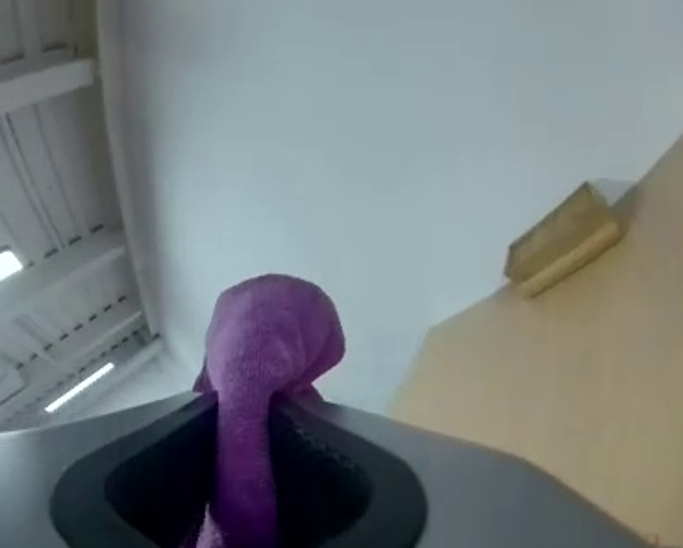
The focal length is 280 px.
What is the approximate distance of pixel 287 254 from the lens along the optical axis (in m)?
1.085

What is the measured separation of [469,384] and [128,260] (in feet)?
10.771

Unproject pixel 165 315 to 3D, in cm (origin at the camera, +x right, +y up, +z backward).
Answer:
(-197.6, -51.5, -276.0)

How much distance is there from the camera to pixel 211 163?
994mm

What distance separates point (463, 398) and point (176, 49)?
1338 millimetres

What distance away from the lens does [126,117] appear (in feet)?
3.562

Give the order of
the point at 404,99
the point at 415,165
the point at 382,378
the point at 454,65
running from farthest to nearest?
the point at 382,378
the point at 415,165
the point at 404,99
the point at 454,65

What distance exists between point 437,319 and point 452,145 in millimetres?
509

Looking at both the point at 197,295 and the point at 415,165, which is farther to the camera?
the point at 197,295

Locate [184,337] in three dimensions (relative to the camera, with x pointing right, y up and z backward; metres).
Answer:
(-1.740, -0.764, -2.796)

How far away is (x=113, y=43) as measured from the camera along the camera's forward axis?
738 mm

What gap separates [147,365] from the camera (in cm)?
383.2

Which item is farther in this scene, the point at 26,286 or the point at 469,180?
the point at 26,286

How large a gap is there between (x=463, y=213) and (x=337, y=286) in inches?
20.17

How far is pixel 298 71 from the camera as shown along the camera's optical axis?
2.091 ft

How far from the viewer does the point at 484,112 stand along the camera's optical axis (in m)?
0.532

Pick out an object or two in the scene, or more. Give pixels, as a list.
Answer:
- purple cloth (265, 339)

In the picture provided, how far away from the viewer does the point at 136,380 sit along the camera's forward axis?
144.29 inches
